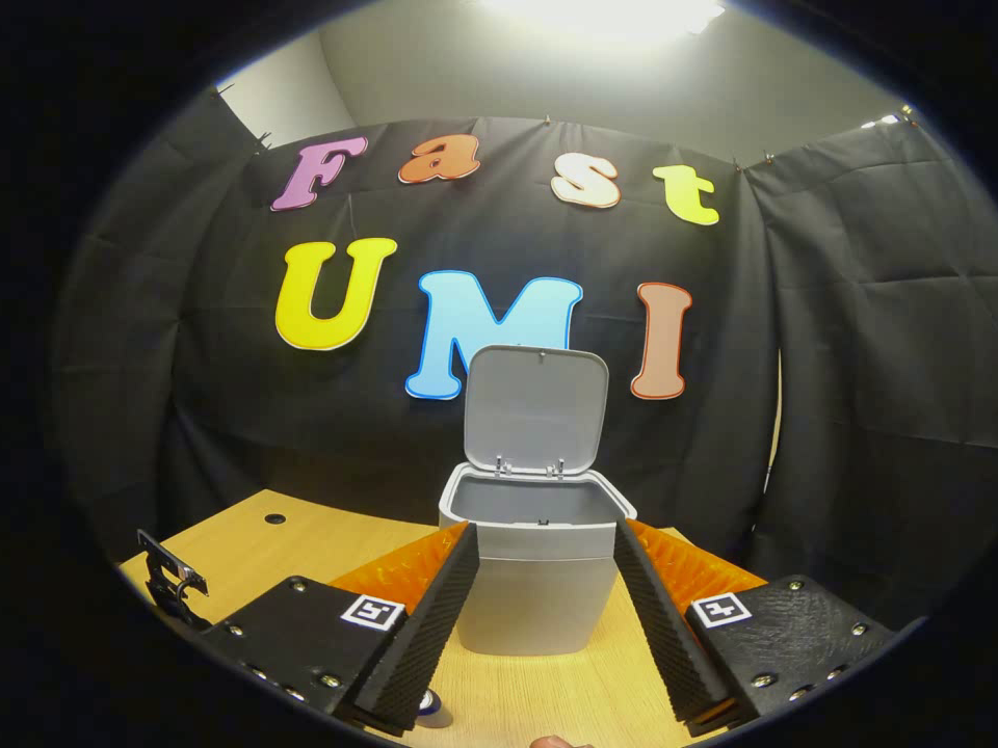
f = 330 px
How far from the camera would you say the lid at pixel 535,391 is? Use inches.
16.8 in

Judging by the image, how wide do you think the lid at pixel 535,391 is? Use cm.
18.6 cm

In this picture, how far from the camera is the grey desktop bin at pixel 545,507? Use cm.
45.0 cm

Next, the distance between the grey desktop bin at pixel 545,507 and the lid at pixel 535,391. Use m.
0.194 m

